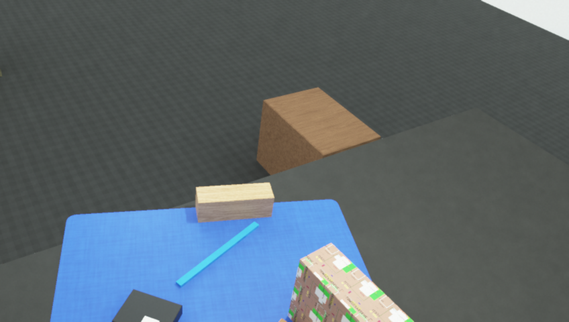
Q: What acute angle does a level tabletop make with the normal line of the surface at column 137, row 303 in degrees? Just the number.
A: 90
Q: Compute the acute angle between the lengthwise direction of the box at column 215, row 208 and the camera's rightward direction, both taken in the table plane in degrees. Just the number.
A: 14
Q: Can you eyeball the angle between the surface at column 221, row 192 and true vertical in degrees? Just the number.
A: 90
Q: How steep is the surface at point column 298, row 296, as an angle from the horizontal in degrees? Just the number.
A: 90
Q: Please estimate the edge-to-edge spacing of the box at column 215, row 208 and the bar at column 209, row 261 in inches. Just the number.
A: 0.6
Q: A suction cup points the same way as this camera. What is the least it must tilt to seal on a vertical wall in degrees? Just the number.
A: 37
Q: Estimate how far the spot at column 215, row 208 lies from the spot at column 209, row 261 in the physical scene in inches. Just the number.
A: 4.7
